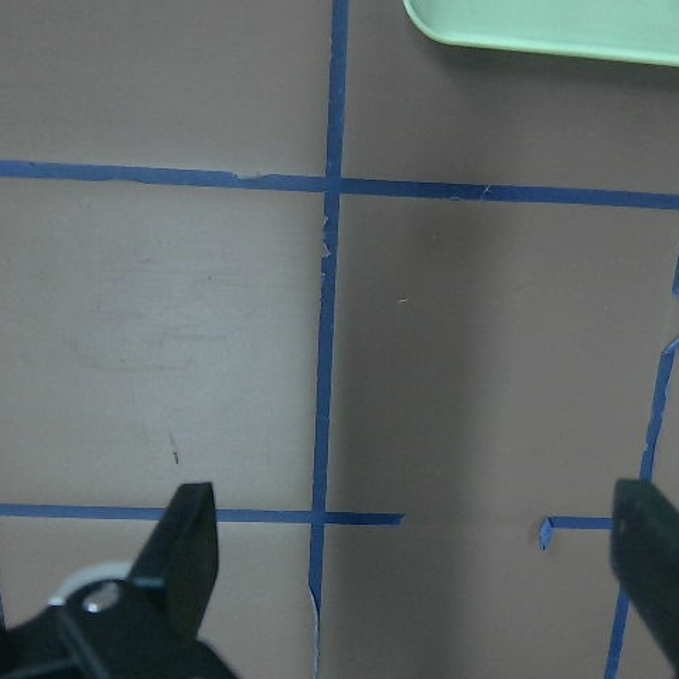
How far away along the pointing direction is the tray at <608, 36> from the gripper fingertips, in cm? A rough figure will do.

Looks like 29 centimetres.

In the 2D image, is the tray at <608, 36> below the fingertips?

No.

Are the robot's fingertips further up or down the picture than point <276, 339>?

In the picture, the robot's fingertips appear further down.

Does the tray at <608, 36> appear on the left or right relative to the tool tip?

From what I can see, right.

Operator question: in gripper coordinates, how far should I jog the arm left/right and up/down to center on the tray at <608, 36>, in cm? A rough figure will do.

Move the gripper 13 centimetres to the right and 17 centimetres up.

